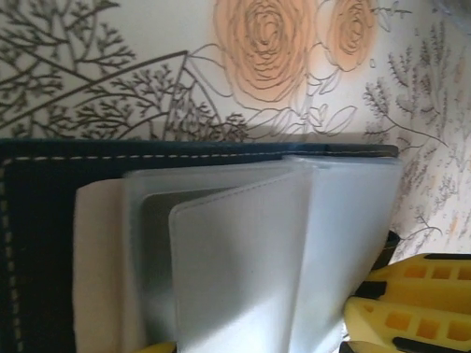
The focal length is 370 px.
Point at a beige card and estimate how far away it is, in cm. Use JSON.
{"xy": [97, 271], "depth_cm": 7.7}
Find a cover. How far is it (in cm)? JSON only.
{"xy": [30, 261], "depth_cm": 7.0}
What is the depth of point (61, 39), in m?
0.066
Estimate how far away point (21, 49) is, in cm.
6.2
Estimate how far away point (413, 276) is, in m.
0.180
